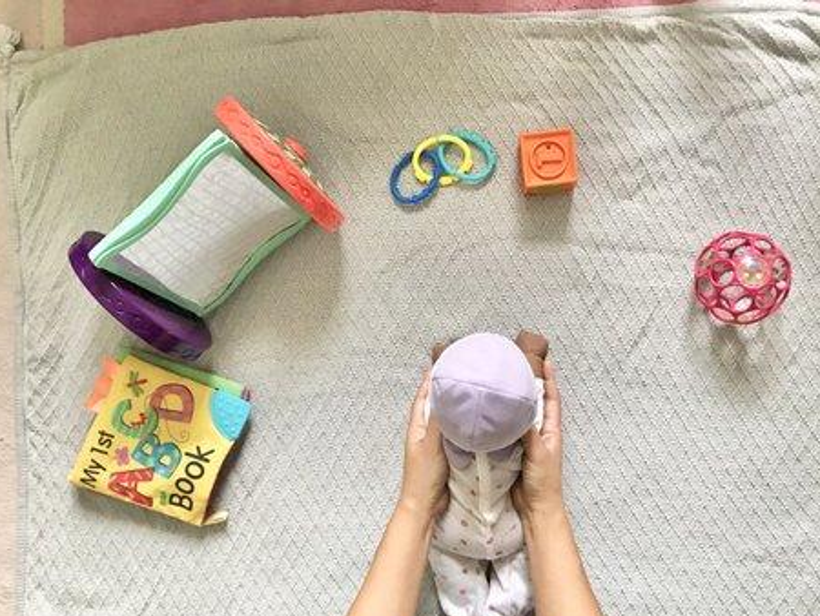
In the real world, how long is the purple toy ring at column 139, row 307? Round it.
Answer: 17 centimetres
Do you know how wide the pink plastic ball is? Round it.
Answer: 10 centimetres
Checking: how far is the lavender baby hat from my camera right now? Round it.
Answer: 134 centimetres
Quick check: the book cover wider than 10 centimetres? Return a boolean.
Answer: true
is the lavender baby hat over 4 centimetres wide
Return a boolean.
Answer: true
